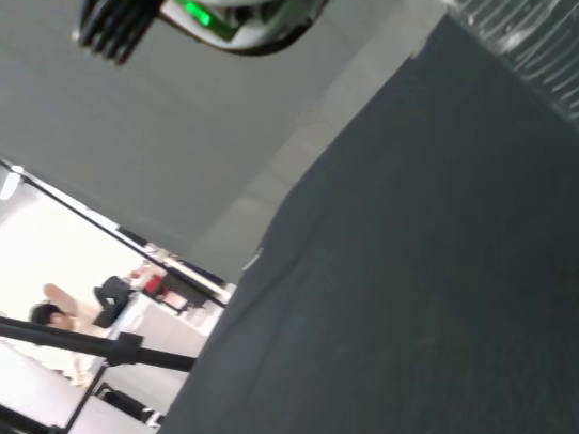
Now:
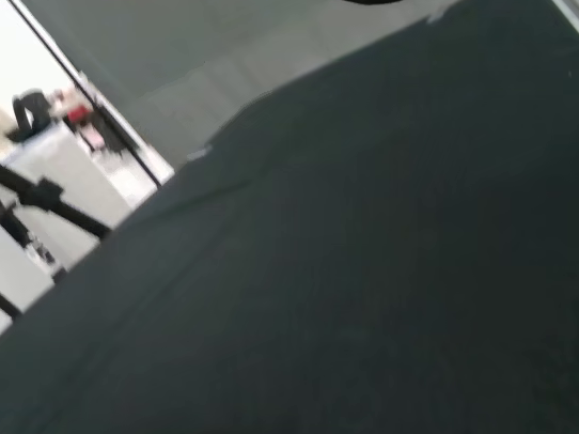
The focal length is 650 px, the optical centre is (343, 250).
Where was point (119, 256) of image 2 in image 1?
[205, 376]
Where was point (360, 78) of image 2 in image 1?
[369, 129]
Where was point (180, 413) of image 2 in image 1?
out of view
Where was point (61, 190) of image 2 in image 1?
[141, 338]
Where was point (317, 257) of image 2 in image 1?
[373, 290]
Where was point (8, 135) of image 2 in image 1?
[96, 321]
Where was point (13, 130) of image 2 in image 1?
[99, 315]
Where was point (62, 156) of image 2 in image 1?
[148, 322]
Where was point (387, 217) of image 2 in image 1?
[424, 226]
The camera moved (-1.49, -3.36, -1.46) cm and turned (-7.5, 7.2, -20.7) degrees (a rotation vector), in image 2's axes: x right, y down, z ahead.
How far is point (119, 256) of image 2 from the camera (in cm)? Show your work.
In image 1: (205, 376)
Lens distortion: small
Without the rotation = (205, 376) rotated by (7.5, -7.2, 20.7) degrees = (99, 221)
Parallax in y = 221 − 256 = -35 px
Pixels from centre = 221 − 250 = -29 px
Depth = (focal length × move down − pixels from centre × move ahead) / parallax = (650 × (-3.36) − (-29) × (-1.46)) / (-35) = (-2184 − 42.34) / (-35) = -2226.34 / (-35) = 63.6 cm
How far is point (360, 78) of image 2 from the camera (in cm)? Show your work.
In image 1: (369, 129)
Lens distortion: small
Without the rotation = (369, 129) rotated by (7.5, -7.2, 20.7) degrees = (346, 43)
Parallax in y = 43 − 78 = -35 px
Pixels from centre = 43 − 250 = -207 px
Depth = (focal length × move down − pixels from centre × move ahead) / parallax = (650 × (-3.36) − (-207) × (-1.46)) / (-35) = (-2184 − 302.22) / (-35) = -2486.22 / (-35) = 71.0 cm
